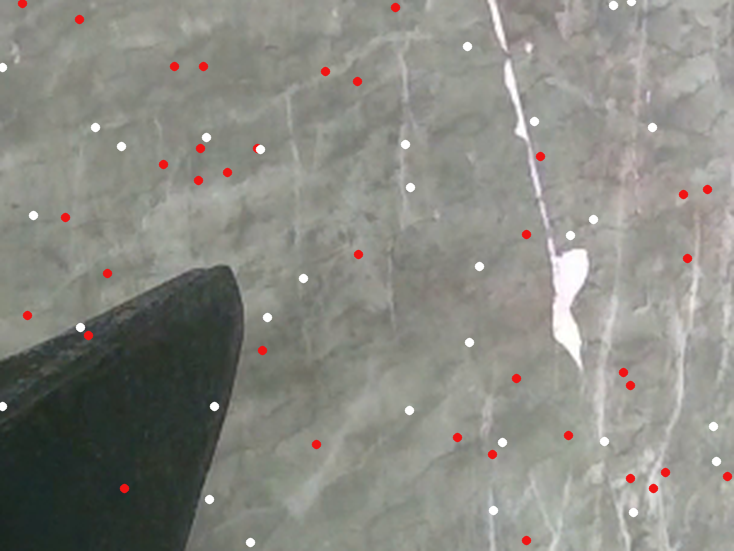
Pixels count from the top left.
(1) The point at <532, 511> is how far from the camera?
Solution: Approx. 11.0 inches
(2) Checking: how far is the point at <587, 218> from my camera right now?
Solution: Approx. 11.7 inches
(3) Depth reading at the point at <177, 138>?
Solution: Approx. 9.9 inches
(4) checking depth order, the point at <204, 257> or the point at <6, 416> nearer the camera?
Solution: The point at <6, 416>
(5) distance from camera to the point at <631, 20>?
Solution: Approx. 12.2 inches
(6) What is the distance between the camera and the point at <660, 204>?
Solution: Approx. 12.1 inches
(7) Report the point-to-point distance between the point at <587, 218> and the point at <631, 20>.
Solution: Approx. 2.6 inches
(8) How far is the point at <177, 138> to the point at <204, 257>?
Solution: Approx. 1.1 inches
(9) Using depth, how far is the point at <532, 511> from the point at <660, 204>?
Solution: Approx. 3.9 inches
